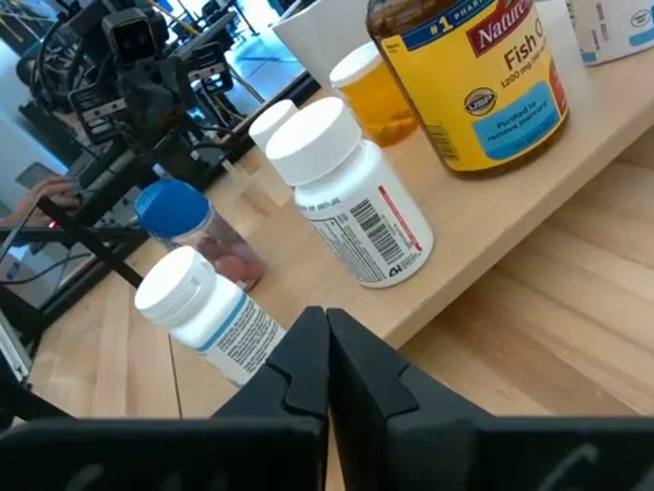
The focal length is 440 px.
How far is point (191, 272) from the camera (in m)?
0.206
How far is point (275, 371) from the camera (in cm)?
7.1
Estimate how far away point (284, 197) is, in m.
0.505
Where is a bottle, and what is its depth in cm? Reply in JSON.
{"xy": [354, 202], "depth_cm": 21.1}
